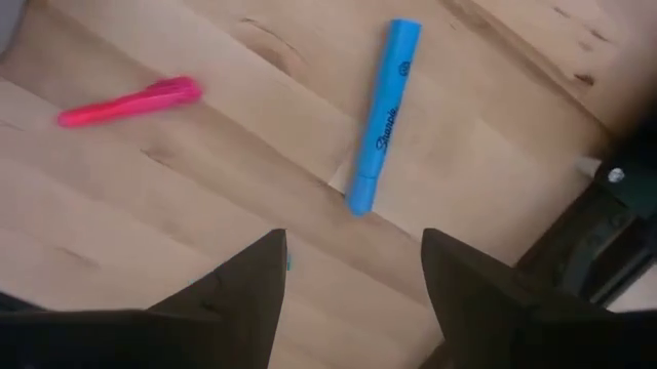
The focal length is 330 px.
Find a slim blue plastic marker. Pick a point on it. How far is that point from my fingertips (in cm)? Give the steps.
Where the fingertips would meet: pixel (359, 243), depth ≈ 10.9 cm
Slim blue plastic marker: pixel (382, 116), depth ≈ 20.0 cm
Ahead = object depth - fingertip depth = 20.0 - 10.9 = 9.1 cm
Right of the fingertips ≈ 2.3 cm
Down from the fingertips ≈ -6.1 cm
Straight-line distance = sqrt(ahead^2 + right^2 + down^2) = sqrt(9.1^2 + 2.3^2 + (-6.1)^2) = 11.2 cm
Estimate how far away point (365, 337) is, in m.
0.282
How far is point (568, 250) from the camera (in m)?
0.233
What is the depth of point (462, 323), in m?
0.082
